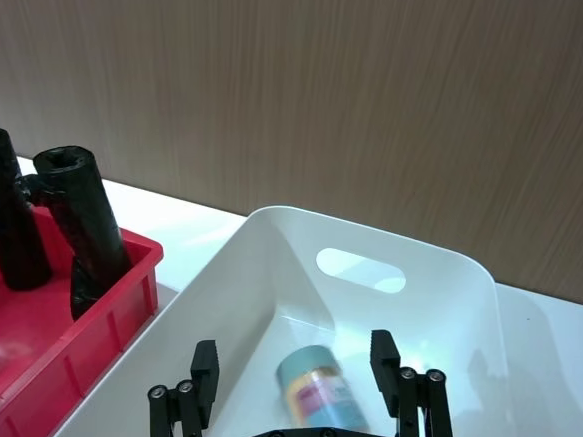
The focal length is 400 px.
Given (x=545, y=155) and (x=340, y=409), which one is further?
(x=545, y=155)

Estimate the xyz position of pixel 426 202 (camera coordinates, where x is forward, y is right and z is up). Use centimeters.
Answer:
(45.2, 15.4, 1.8)

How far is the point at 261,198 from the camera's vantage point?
0.518 metres

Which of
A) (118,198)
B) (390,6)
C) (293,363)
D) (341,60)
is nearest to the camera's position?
(293,363)

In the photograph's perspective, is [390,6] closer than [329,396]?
No

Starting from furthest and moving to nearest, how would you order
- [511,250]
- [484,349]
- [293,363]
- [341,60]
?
1. [511,250]
2. [341,60]
3. [293,363]
4. [484,349]

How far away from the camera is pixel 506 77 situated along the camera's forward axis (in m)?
0.367

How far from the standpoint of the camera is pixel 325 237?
13.48 inches

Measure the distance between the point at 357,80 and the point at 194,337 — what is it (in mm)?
297

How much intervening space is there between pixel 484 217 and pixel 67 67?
546 millimetres

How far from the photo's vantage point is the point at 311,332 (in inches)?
14.86

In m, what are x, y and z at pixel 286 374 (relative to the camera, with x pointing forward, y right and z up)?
(0.304, -0.004, -0.122)

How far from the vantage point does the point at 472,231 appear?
1.484 feet

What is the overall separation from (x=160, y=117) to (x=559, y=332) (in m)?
0.525

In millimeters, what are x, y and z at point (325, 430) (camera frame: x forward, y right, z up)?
(111, 10, -61)

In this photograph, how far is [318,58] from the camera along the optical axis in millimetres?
409

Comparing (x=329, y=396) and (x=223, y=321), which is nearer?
(x=329, y=396)

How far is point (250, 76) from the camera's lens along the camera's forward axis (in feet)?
1.442

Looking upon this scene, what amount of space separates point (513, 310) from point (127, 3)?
556 mm

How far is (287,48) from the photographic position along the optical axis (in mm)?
413

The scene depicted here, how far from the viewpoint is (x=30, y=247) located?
1.188ft

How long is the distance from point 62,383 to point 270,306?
187 millimetres

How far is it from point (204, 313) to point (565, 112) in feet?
1.202
